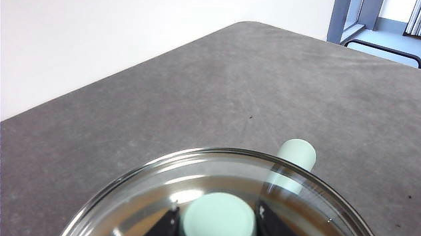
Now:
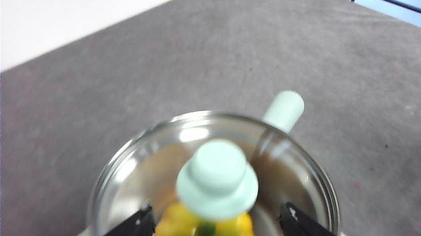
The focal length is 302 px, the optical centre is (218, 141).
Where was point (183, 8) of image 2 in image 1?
[179, 59]
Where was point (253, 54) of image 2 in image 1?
[252, 102]
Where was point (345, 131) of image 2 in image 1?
[361, 181]
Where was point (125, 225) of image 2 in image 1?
on the gripper
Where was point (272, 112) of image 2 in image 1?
hidden
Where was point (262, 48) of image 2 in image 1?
[262, 95]
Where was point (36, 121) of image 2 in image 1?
[15, 181]
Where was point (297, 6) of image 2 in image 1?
[293, 54]
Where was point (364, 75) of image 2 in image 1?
[371, 119]
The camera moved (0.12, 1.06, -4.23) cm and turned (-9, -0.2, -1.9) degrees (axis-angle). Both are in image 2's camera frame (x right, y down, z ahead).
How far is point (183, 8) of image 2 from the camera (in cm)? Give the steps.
Same point in image 1: (179, 59)
Lens distortion: small
Without the rotation = (179, 59) rotated by (9, 0.2, 1.9) degrees = (182, 4)
Parallax in y = 4 - 8 = -4 px, too small to triangulate
Estimated depth ≈ 65.3 cm
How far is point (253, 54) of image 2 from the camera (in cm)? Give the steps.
Same point in image 1: (252, 102)
Lens distortion: small
Without the rotation = (252, 102) rotated by (9, 0.2, 1.9) degrees = (256, 54)
Parallax in x = 256 - 253 = 3 px, too small to triangulate
Estimated depth ≈ 55.1 cm
